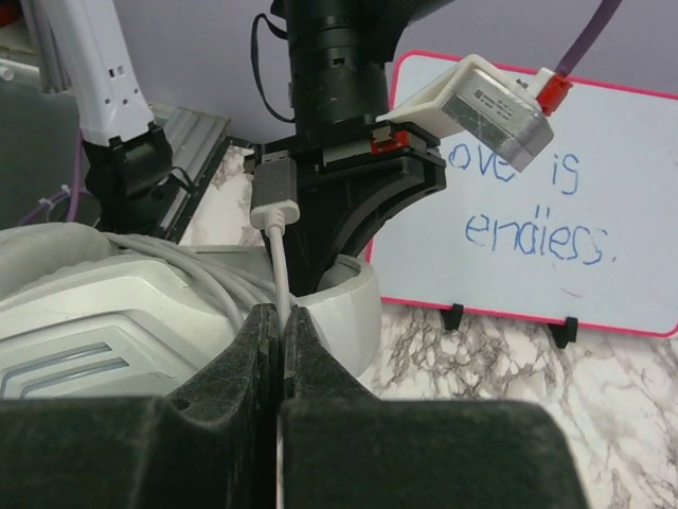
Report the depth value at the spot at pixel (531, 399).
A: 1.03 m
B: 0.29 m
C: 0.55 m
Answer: C: 0.55 m
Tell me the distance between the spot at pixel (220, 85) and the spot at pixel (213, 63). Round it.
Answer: 0.04 m
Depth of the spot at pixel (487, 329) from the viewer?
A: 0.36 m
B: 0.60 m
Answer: B: 0.60 m
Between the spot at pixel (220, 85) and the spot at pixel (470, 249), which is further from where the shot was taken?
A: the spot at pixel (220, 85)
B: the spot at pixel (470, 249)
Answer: A: the spot at pixel (220, 85)
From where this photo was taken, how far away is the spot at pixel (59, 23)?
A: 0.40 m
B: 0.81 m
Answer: A: 0.40 m
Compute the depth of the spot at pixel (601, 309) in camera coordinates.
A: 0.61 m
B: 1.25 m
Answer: A: 0.61 m
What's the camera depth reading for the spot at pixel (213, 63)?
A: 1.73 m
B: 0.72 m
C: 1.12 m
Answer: B: 0.72 m
